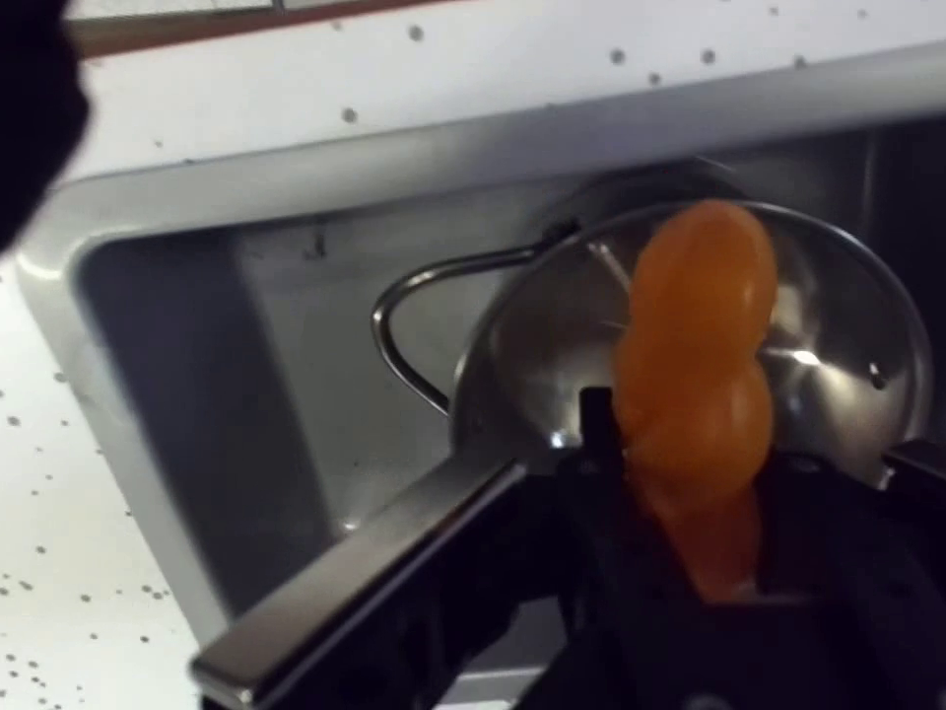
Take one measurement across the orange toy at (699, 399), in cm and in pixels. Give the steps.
True size ~ 2.7 cm
Edge pixels: (613, 397), (771, 401)
Apparent size = sqrt((771 - 613)**2 + (401 - 397)**2) = 158 px
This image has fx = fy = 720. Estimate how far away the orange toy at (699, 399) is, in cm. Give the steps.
Distance from the camera = focal length * true size / apparent size = 720 * 2.7 / 158 = 12.3 cm
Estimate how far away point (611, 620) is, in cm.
8.6
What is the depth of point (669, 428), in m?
0.120
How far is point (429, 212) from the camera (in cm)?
23.2
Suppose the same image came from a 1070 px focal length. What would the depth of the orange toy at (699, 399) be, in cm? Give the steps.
Distance from the camera = focal length * true size / apparent size = 1070 * 2.7 / 158 = 18.3 cm
